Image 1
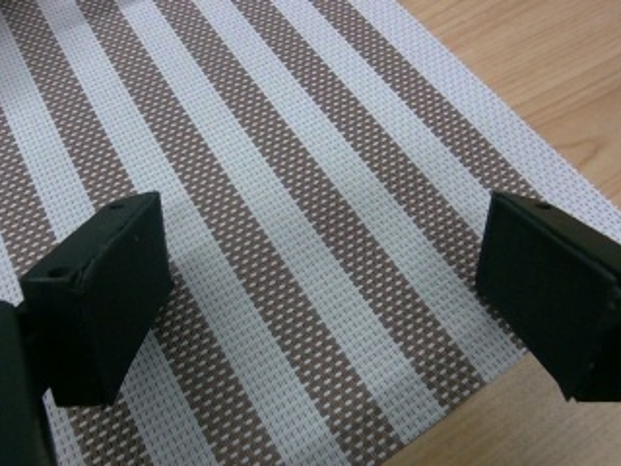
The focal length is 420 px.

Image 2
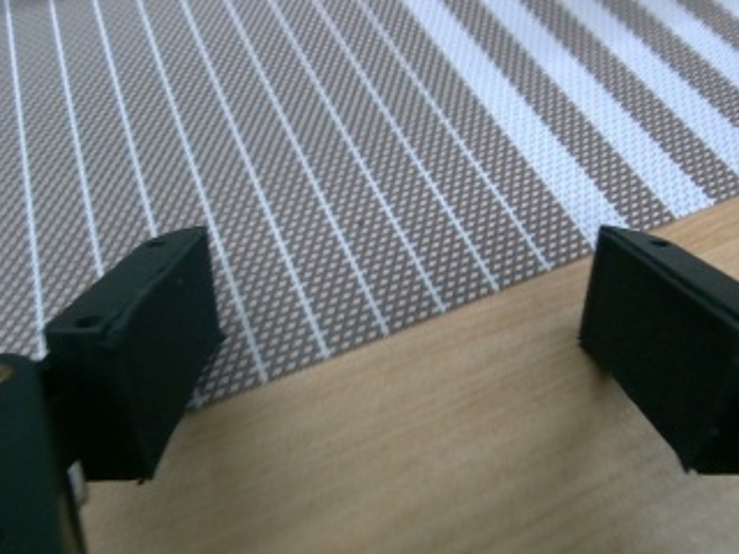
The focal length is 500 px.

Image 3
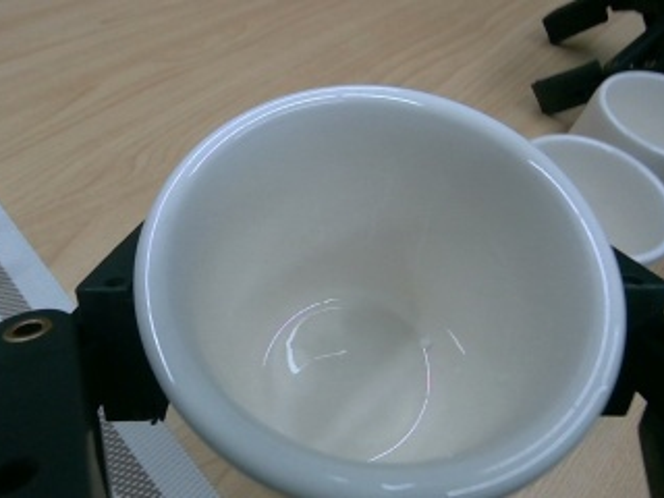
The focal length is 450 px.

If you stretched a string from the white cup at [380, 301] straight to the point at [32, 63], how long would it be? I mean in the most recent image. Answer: 29.7 cm
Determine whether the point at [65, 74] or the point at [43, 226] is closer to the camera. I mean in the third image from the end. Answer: The point at [43, 226]
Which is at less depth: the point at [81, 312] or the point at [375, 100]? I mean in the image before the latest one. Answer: The point at [81, 312]
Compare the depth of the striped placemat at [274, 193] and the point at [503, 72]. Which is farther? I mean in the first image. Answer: The point at [503, 72]
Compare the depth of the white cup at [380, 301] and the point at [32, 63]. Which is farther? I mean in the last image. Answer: The point at [32, 63]
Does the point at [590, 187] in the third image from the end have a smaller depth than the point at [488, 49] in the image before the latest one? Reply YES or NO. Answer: YES
